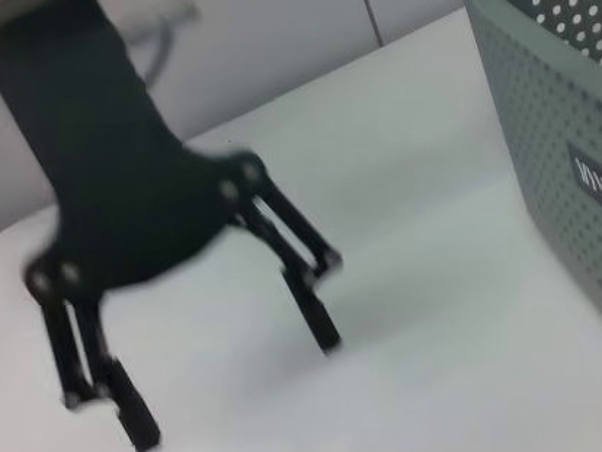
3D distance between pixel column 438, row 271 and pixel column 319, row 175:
16.1 centimeters
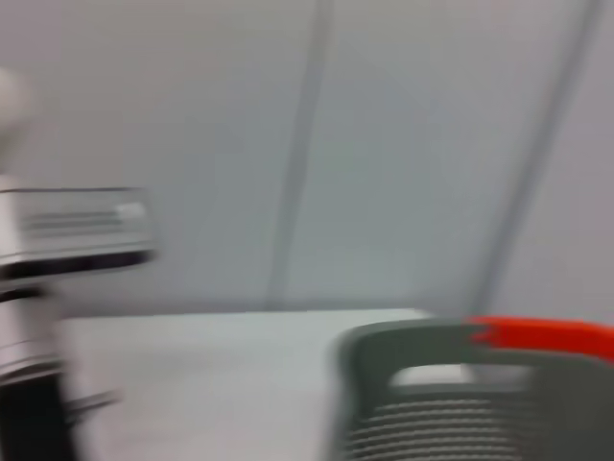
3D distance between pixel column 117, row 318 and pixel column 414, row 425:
38.2 centimeters
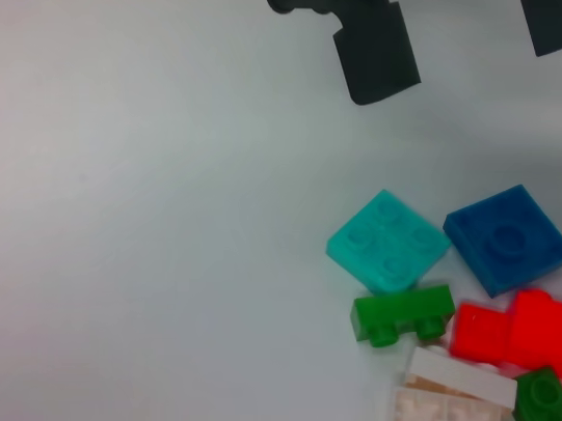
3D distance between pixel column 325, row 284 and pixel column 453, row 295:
4.4 centimeters
